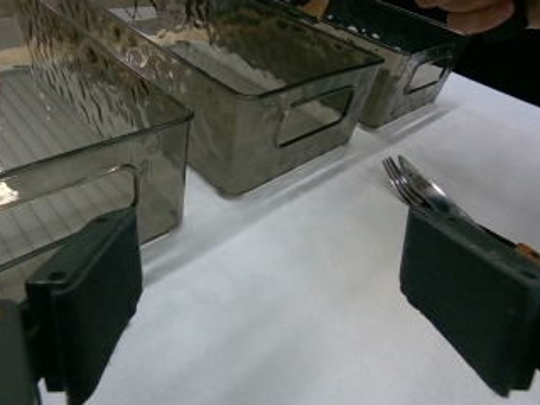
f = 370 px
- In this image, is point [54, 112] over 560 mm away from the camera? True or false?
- false
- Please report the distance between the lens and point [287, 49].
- 352 mm
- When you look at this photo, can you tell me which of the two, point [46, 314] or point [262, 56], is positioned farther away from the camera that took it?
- point [262, 56]
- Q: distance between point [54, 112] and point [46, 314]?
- 277 mm
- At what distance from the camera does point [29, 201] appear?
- 134 mm
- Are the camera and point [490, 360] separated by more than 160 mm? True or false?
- false
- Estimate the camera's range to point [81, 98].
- 269 mm
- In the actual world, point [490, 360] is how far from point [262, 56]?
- 355 mm
